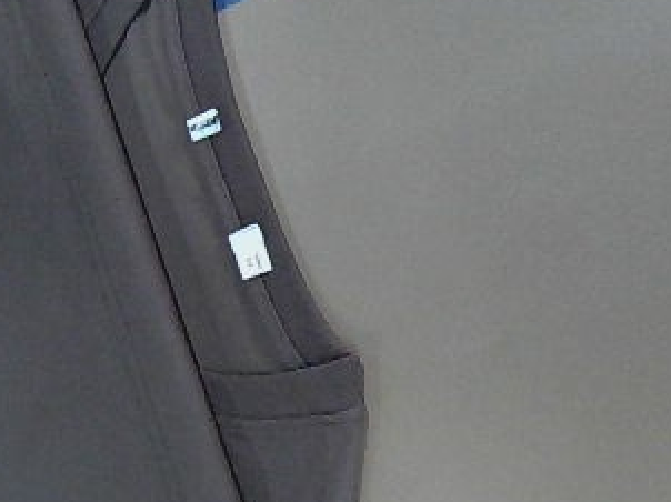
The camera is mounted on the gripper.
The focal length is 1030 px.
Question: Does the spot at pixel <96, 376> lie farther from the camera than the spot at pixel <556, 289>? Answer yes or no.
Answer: yes

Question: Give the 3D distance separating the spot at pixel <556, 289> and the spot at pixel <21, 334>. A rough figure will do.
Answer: about 225 millimetres

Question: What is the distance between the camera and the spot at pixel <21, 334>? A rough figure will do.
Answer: about 436 millimetres

